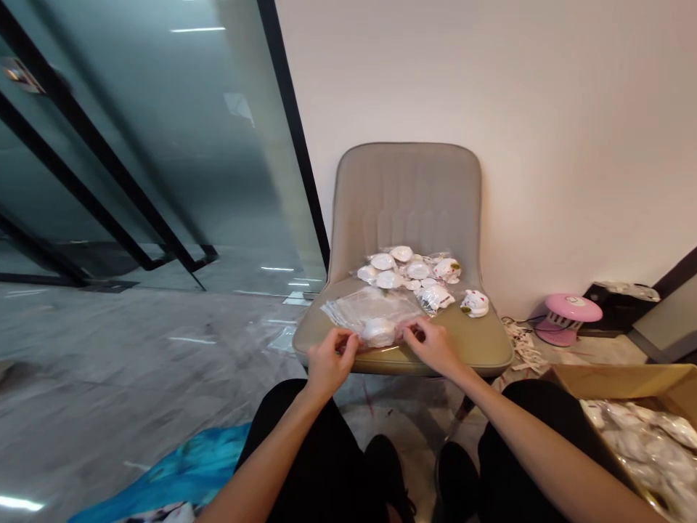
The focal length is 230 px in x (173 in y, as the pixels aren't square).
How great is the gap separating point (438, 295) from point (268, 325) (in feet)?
3.073

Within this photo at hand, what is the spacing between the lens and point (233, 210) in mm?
1571

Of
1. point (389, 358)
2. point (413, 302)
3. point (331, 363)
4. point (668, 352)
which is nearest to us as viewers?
point (331, 363)

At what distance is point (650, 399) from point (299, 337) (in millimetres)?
1107

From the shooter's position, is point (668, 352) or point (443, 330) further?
point (668, 352)

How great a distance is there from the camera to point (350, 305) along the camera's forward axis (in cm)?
57.9

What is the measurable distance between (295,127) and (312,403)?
818mm

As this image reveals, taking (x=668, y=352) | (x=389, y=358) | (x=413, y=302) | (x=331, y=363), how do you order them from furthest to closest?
(x=668, y=352) > (x=413, y=302) > (x=389, y=358) > (x=331, y=363)

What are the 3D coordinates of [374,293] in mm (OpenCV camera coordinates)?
(77, 118, 634)

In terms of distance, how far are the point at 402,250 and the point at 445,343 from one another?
366 millimetres

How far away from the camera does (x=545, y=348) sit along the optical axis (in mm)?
836

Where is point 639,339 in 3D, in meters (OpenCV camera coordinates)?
(1.222, 0.450, 0.754)

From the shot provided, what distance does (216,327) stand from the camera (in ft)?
4.066

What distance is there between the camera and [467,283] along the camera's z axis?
0.608m

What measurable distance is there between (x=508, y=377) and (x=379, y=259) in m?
0.748

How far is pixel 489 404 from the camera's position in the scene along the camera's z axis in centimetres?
29.7

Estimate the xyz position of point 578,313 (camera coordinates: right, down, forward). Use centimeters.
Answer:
(85.5, 26.2, 70.9)

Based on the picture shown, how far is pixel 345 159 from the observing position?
0.617 m

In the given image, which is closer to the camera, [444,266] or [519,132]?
[444,266]

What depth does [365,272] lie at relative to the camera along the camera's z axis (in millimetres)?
666

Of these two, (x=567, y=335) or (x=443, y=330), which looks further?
(x=567, y=335)

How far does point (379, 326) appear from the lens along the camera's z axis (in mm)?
459

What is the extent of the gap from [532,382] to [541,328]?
748 millimetres
